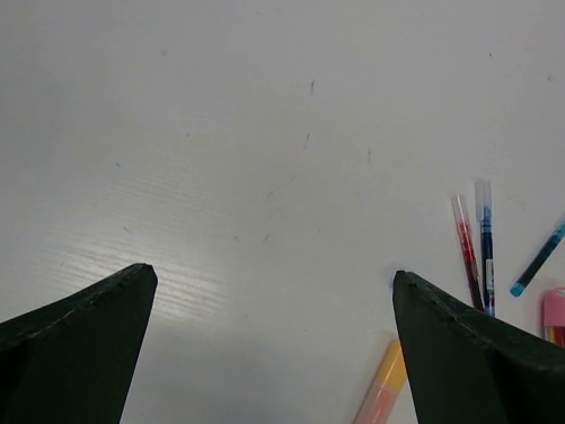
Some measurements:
Give me the range from the camera to the spot at pixel (121, 86). Use centimeters. Just the number. 39
Tell me the distance from the viewpoint to the spot at pixel (26, 336). Use centimeters. Just the number. 8
When you look at this photo, can you tell me which of the two, the spot at pixel (501, 88) or the spot at pixel (20, 62), is positioned farther away from the camera that took it? spot at pixel (501, 88)
In the actual world, the spot at pixel (178, 205) is how far from the spot at pixel (121, 86) (centimeters)? Just the number. 12
how far away is the spot at pixel (344, 130) from the camera in this shot
Use centimeters. Just the number. 44
I want to know how far the spot at pixel (138, 68) is from the camera. Use centimeters. Just the number. 40
